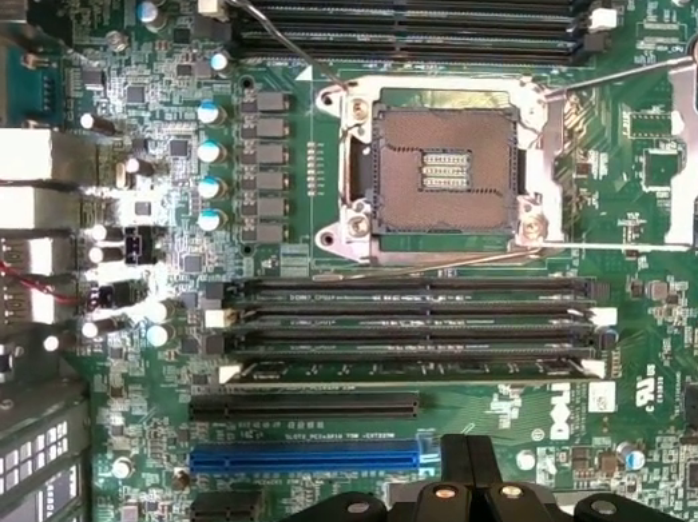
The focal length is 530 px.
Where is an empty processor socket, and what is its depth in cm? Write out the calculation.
Pixel: (433, 164)
Edge pixels: (376, 170), (516, 170)
Apparent size = 516 - 376 = 140 px
Real size ≈ 5.7 cm
Depth = focal length · real size / apparent size = 530 · 5.7 / 140 = 21.6 cm
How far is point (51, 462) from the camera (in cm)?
18.9
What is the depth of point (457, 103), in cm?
21.5
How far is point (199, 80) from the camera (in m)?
0.21
